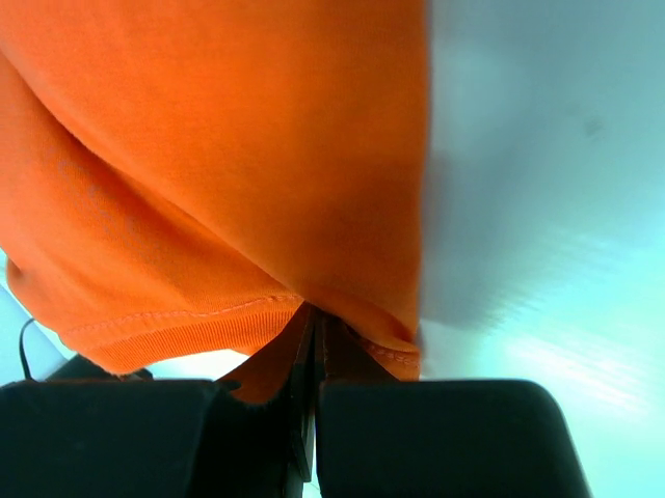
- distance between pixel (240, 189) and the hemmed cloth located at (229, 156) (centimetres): 1
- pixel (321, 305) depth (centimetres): 12
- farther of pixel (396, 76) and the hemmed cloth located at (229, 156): hemmed cloth located at (229, 156)
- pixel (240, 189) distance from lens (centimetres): 11
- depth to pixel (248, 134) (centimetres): 10
